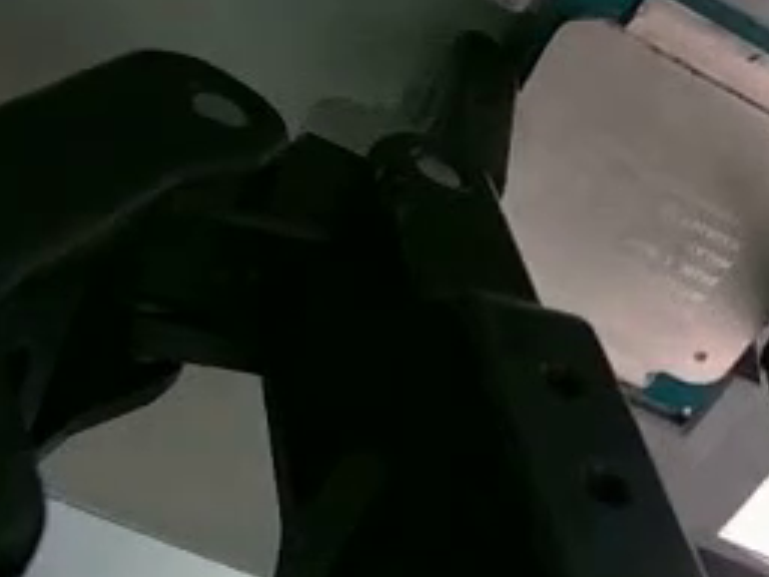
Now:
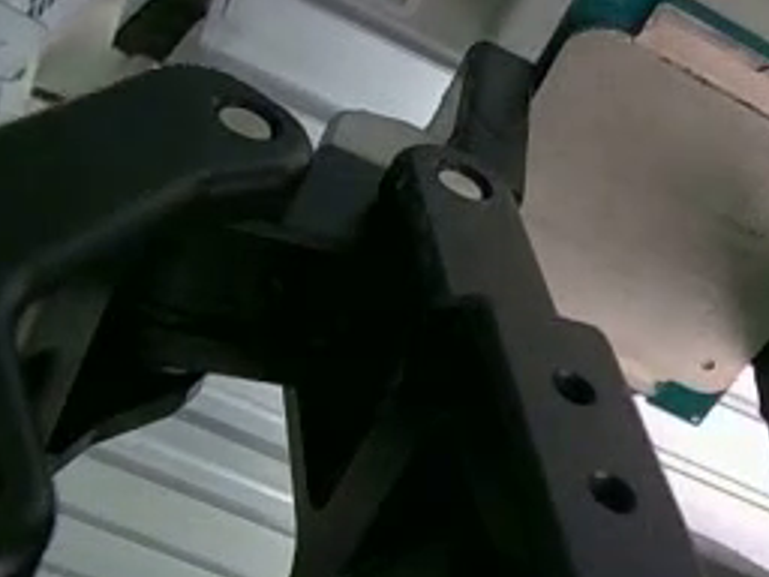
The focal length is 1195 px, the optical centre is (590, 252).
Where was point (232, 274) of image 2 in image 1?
on the gripper
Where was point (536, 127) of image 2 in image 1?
moved
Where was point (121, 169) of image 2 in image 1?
on the gripper
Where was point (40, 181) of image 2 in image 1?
on the gripper
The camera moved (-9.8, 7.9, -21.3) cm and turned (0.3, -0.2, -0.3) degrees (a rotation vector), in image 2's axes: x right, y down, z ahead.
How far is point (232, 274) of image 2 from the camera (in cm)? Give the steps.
Match in image 1: it moves with the camera, so can't triangulate
Estimated depth ≈ 10.3 cm
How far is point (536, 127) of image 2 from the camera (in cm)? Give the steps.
Match in image 1: it moved, so can't triangulate
Estimated depth ≈ 14.2 cm
